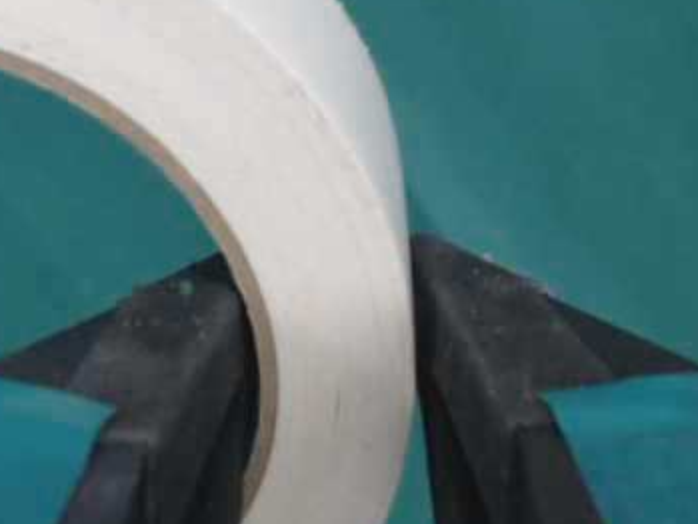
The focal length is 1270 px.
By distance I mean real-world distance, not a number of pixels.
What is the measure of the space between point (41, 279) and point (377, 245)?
0.812 ft

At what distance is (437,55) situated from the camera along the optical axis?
331mm

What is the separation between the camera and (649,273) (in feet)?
1.09

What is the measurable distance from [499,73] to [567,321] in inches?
8.73

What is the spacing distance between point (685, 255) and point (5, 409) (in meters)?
0.27

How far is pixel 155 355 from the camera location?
0.10 meters

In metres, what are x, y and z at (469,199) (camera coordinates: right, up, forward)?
(0.032, 0.017, 0.336)

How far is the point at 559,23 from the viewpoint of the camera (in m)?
0.33

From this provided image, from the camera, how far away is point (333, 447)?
0.14 m

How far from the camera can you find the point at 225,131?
4.64 inches

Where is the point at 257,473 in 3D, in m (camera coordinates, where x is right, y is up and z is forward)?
(-0.010, -0.023, 0.138)

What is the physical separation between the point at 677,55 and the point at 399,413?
0.21 meters

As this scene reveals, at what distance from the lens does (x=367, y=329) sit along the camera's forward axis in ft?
0.42

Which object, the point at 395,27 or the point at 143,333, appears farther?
the point at 395,27

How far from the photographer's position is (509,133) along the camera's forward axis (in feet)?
1.09

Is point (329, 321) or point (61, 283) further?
point (61, 283)

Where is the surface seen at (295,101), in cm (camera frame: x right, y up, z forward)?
(-0.5, 1.5, 11.7)

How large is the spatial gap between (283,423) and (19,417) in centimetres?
5.2

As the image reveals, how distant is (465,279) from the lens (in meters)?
0.13

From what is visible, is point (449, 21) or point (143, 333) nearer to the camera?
point (143, 333)

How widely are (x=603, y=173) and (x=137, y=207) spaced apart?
0.12m
